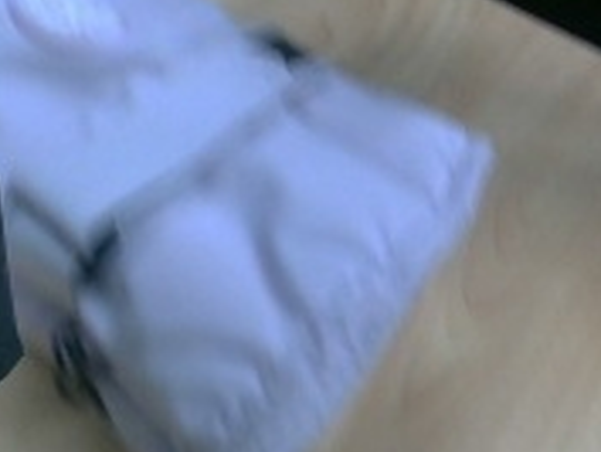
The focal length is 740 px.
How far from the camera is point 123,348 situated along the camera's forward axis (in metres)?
0.171

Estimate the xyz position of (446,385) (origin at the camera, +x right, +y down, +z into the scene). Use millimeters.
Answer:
(46, 50, 237)

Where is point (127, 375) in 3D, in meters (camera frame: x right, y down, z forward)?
(-0.040, 0.034, 0.172)

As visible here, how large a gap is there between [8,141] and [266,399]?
9.5cm

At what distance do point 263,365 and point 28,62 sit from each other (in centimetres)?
10.9

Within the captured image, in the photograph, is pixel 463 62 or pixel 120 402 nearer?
pixel 120 402

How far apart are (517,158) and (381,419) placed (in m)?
0.143

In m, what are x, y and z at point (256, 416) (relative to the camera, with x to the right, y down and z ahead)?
(-0.010, 0.042, 0.167)

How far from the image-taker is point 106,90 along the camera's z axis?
0.657 feet

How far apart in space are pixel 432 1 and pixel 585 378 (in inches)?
8.84

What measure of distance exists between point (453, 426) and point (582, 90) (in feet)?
0.673

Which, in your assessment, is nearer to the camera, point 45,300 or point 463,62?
point 45,300

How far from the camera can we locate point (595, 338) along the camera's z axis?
26.0 centimetres

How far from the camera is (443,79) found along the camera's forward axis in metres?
0.344

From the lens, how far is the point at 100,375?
7.00 inches

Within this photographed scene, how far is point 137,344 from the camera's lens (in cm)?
17.0

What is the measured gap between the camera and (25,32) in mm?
206

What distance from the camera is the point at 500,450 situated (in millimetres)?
225

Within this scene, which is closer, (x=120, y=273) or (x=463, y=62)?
(x=120, y=273)

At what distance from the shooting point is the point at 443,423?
0.745 ft

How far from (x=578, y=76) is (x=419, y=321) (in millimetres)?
187
